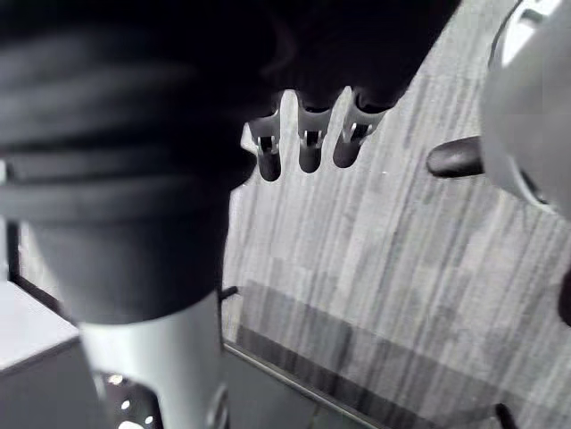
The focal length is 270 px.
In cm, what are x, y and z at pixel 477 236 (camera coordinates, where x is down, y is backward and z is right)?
(2.4, -53.1, 39.1)

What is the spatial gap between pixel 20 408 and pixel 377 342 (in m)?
0.656

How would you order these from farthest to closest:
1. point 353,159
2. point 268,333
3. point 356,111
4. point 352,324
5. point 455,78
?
point 268,333 → point 352,324 → point 455,78 → point 353,159 → point 356,111

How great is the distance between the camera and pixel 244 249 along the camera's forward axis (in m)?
0.778

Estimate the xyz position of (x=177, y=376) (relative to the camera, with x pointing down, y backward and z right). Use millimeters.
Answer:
(35, -62, -24)

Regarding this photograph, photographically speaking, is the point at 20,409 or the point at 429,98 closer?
the point at 20,409

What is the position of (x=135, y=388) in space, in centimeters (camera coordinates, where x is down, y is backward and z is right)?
(3.7, -6.0, -3.2)

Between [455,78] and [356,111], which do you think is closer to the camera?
[356,111]

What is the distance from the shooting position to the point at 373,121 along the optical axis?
13.5 cm

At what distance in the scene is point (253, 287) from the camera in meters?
0.785

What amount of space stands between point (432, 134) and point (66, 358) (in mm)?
765

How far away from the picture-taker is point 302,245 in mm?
695

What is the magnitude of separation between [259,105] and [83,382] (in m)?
0.515

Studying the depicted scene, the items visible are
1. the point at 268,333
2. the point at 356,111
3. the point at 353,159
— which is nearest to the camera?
the point at 356,111

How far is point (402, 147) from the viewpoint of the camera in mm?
562

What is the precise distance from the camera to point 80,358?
44.0 centimetres

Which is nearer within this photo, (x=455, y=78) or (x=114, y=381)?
(x=114, y=381)

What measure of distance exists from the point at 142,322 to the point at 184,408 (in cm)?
2.6

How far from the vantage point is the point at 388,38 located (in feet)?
0.229

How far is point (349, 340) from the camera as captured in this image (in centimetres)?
68.3

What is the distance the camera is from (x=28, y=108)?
1.61 inches

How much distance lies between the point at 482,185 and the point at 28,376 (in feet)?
2.702

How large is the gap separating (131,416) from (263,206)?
2.204 ft
